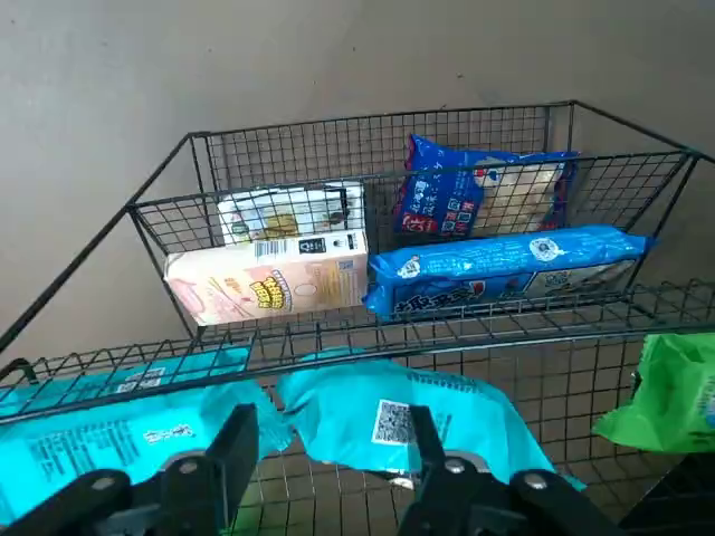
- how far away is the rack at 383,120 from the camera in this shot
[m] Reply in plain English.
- I'd estimate 0.496 m.
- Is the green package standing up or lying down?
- Lying down
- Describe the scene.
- A black wire rack stands against a plain grey wall, holding packaged goods on two levels. The upper level has blue packages and light-coloured boxes, while teal and green packages lie below. Black gripper parts reach in from the bottom edge.
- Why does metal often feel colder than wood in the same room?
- Metal conducts heat away from your skin faster than wood does.
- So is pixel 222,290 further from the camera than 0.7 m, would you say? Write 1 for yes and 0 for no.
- 0
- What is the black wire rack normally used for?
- It is used to hold and display goods.
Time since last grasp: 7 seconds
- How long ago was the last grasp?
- 7 seconds
